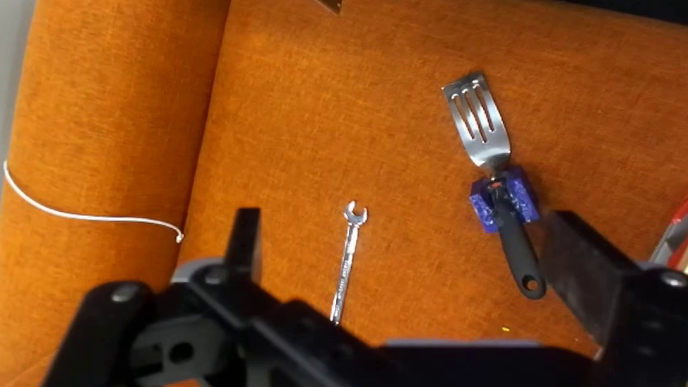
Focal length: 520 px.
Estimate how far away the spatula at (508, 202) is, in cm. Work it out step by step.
Physical size ≈ 21.9 cm
Opposite edges: (462, 78), (543, 294)
Size in pixels = sqrt((543 - 462)^2 + (294 - 78)^2) = 231 px
Depth = focal length * physical size / size in pixels = 520 * 21.9 / 231 = 49.3 cm
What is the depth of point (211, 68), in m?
0.70
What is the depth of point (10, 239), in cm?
75.2
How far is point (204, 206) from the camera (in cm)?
71.2
